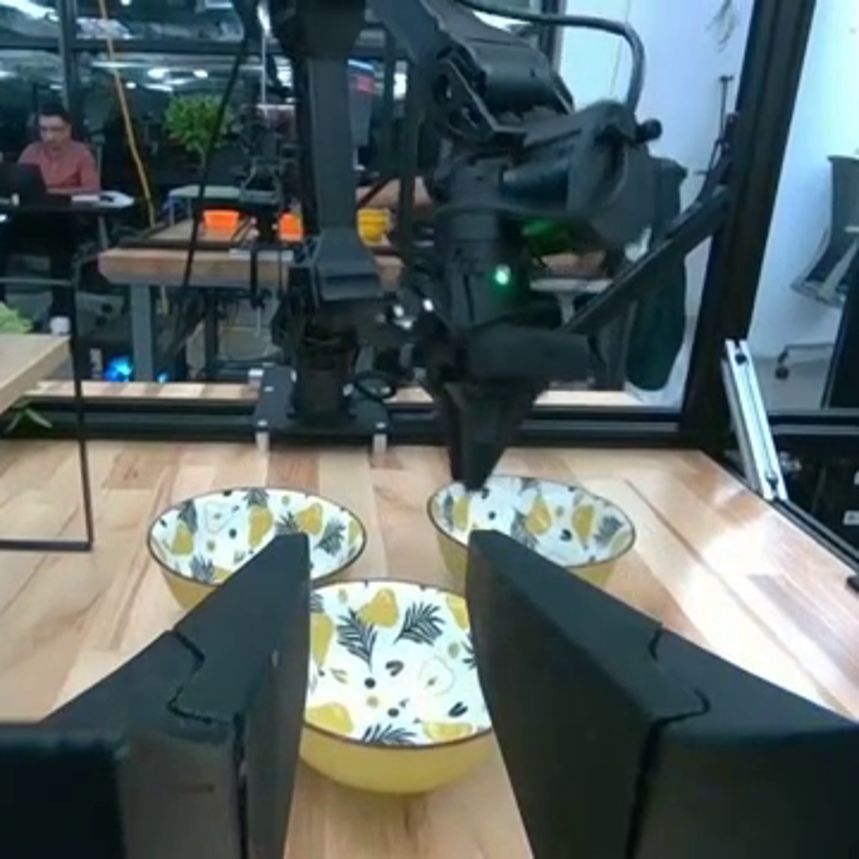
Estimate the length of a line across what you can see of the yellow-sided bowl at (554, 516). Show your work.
True size ~ 11.7 cm
Opposite edges: (437, 530), (633, 530)
Size in pixels = 633 - 437 = 196 px
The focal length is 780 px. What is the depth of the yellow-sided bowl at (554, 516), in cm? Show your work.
Distance = focal length * true size / size in pixels = 780 * 11.7 / 196 = 46.6 cm
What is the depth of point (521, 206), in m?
0.423
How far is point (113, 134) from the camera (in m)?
3.660
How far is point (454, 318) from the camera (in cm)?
43.6
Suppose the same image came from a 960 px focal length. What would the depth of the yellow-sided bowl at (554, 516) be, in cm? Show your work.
Distance = focal length * true size / size in pixels = 960 * 11.7 / 196 = 57.3 cm
